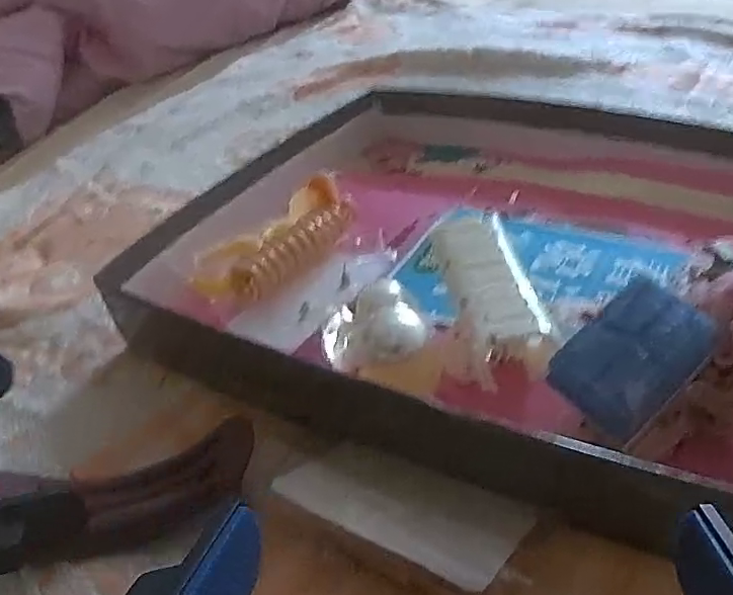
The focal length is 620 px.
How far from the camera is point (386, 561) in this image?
15.3cm

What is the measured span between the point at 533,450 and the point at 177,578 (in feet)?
0.307

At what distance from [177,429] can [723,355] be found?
190 millimetres

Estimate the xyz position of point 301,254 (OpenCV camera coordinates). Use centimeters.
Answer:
(-2.8, -1.8, 26.5)

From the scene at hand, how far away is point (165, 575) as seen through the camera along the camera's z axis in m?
0.090

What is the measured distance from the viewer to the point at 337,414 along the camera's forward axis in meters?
0.191

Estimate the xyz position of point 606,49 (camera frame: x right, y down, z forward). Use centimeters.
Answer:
(21.3, -23.5, 51.3)

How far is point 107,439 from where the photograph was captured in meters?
0.226

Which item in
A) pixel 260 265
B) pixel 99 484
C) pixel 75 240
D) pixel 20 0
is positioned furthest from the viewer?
pixel 20 0

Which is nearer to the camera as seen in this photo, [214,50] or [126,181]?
[126,181]

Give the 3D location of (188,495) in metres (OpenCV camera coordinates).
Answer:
(-0.058, 0.061, 0.186)

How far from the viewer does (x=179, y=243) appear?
295 mm

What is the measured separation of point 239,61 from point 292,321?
0.534 metres

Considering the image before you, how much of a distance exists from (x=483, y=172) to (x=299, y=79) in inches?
12.48

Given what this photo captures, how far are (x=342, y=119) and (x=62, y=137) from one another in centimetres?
42.7

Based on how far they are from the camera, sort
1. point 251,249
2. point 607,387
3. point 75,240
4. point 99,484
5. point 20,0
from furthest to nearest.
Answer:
point 20,0 → point 75,240 → point 251,249 → point 99,484 → point 607,387

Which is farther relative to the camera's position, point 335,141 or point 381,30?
point 381,30

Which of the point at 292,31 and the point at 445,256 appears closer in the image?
the point at 445,256

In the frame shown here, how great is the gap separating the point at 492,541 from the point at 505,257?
0.318 feet

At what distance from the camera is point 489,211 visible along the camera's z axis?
30.8 centimetres

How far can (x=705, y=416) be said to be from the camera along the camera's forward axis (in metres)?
0.156

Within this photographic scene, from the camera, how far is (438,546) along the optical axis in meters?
0.149

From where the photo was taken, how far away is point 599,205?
0.296 m
